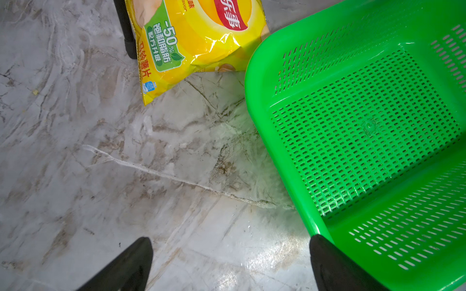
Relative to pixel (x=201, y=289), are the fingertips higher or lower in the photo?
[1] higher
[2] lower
1
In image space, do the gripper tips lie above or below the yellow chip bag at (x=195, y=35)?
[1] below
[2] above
1
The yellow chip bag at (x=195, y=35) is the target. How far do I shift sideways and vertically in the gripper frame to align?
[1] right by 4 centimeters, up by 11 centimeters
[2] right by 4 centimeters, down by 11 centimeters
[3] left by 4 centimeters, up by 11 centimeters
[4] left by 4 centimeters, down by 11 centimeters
3
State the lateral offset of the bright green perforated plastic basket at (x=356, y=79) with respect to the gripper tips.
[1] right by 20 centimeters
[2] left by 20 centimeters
1
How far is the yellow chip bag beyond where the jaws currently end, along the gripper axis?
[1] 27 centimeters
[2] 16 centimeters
2
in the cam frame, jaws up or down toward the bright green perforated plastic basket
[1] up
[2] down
1
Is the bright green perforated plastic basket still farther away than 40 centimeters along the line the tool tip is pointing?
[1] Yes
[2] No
2
